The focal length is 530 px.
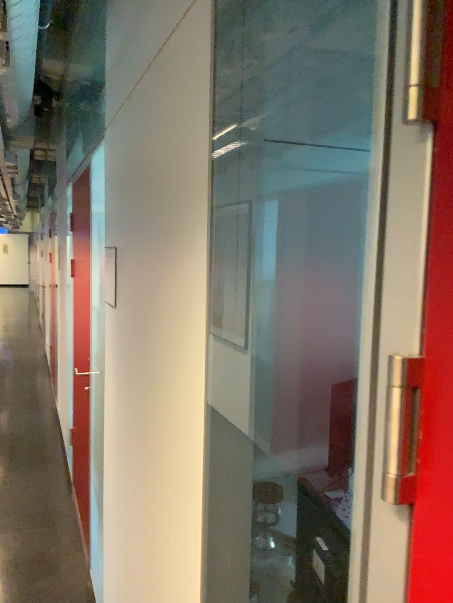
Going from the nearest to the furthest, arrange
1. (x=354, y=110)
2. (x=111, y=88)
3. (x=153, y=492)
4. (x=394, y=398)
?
1. (x=394, y=398)
2. (x=153, y=492)
3. (x=111, y=88)
4. (x=354, y=110)

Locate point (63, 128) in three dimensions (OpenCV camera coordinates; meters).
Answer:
(-1.28, -1.36, 4.13)

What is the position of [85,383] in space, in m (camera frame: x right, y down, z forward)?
(-0.81, 0.48, 3.06)

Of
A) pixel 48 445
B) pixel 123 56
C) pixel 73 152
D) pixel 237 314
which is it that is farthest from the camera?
pixel 48 445

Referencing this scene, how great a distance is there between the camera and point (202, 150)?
91 cm

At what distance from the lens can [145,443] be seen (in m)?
1.41

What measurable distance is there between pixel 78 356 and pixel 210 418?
2.25 metres

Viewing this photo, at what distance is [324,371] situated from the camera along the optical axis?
7.48ft

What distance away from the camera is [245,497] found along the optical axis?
97cm

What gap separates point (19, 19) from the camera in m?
2.10

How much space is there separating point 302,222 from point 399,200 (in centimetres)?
52

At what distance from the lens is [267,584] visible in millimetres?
1024

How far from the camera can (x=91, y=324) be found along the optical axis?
264 centimetres

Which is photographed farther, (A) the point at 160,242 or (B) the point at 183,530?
(A) the point at 160,242

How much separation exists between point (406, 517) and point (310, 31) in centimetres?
125

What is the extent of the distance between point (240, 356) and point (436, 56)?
61cm

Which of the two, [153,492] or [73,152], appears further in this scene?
[73,152]

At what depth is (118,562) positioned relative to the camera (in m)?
1.99

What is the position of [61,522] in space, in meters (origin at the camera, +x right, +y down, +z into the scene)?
(-1.01, 1.36, 3.24)

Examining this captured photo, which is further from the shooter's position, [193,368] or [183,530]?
[183,530]

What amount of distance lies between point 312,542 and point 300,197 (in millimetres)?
736

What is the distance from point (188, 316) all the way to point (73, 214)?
2087mm

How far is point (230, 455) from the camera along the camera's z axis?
3.09 feet
